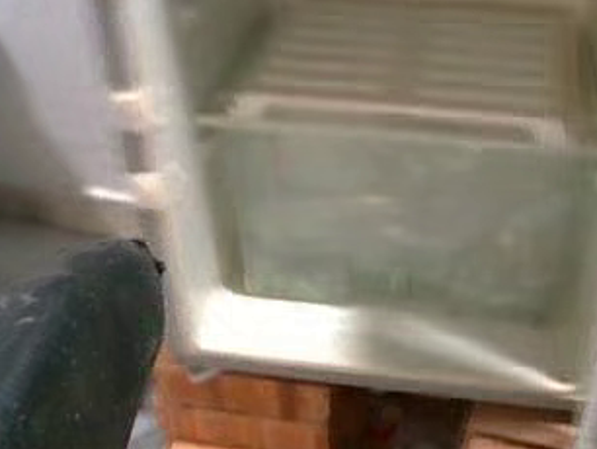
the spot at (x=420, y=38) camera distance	84.7 centimeters
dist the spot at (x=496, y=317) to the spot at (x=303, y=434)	26.0 centimeters
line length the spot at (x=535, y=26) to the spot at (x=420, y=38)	13.1 centimeters
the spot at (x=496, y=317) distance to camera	85.1 centimeters
